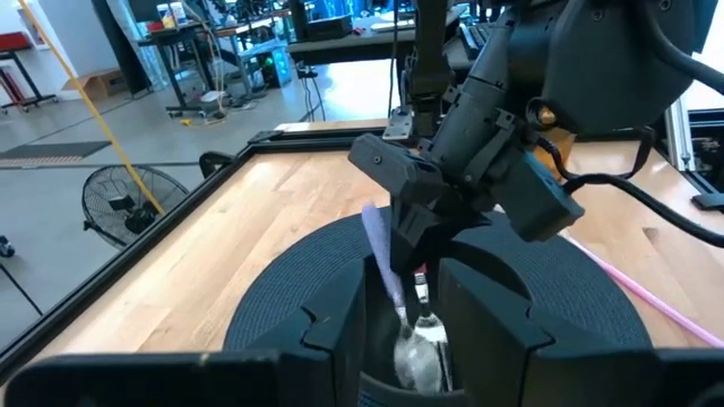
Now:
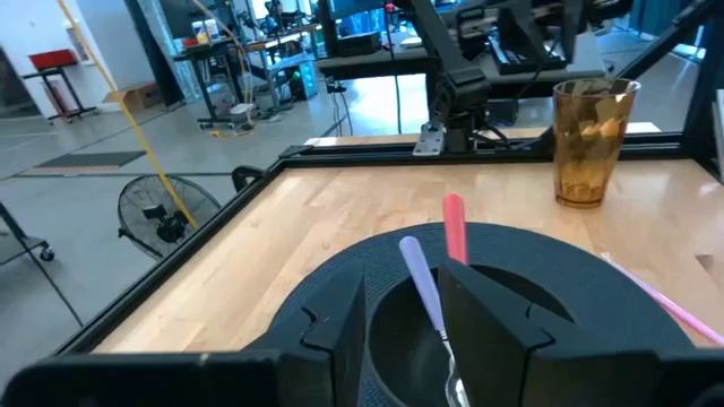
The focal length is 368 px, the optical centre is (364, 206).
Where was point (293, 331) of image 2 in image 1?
on the gripper
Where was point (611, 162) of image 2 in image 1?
[568, 144]
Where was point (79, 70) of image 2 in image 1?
[34, 55]
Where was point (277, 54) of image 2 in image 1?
[249, 40]
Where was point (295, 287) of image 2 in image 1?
[263, 270]
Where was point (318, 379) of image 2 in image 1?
on the gripper
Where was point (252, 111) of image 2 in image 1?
[224, 99]
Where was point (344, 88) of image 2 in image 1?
[315, 74]
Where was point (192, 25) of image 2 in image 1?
[157, 8]
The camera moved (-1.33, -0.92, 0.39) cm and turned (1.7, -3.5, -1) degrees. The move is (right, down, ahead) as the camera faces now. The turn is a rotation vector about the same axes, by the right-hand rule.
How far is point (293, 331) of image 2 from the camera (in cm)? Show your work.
Same point in image 1: it moves with the camera, so can't triangulate
Depth by eye ≈ 6.3 cm
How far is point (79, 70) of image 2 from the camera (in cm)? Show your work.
Same point in image 1: (34, 55)
Lens distortion: small
Without the rotation = (34, 55) rotated by (-1.7, 3.5, 1) degrees = (78, 70)
Shift in x = 78 - 79 = -1 px, too small to triangulate
Depth by eye ≈ 561.4 cm
